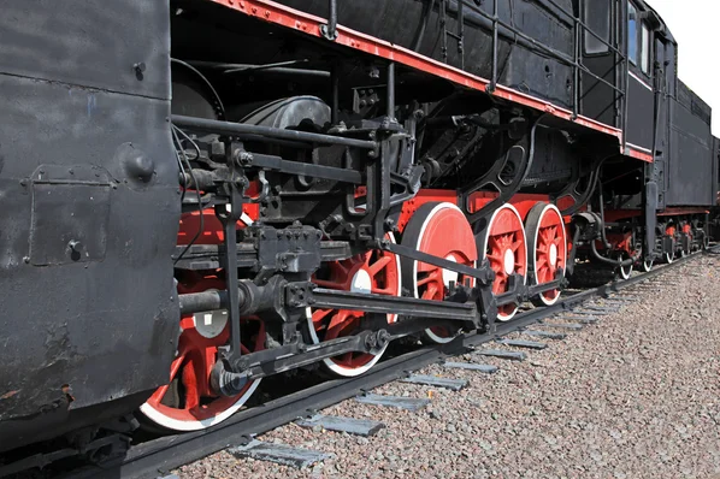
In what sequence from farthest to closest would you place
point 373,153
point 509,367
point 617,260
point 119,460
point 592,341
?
point 617,260, point 592,341, point 509,367, point 373,153, point 119,460

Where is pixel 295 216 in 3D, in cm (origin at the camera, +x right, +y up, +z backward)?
(-38, 14, -413)

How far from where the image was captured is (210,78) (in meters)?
3.92

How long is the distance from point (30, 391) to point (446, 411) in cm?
251

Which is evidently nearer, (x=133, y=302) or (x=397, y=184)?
(x=133, y=302)

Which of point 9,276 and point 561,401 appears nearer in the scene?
point 9,276

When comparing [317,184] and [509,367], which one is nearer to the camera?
[317,184]

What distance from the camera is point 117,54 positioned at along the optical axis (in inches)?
89.2

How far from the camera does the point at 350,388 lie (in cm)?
427

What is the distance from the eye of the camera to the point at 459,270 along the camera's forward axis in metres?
4.97

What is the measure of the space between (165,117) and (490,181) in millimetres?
4096

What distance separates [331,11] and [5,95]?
1.73 m

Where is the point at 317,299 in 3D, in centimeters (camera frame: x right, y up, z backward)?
(-22, -31, -361)

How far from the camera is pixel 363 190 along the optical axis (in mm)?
4387

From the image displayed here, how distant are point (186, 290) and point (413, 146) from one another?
1839 mm

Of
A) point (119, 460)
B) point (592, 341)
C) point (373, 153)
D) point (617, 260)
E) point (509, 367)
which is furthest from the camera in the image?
point (617, 260)

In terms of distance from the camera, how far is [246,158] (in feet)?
9.91

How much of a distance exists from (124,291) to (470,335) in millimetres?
4017

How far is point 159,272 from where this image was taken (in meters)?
2.43

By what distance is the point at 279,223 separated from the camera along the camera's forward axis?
4.14 metres

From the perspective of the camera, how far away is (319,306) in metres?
3.64

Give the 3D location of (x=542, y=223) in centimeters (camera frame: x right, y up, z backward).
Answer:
(192, 17, -727)

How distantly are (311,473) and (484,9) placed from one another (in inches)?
149
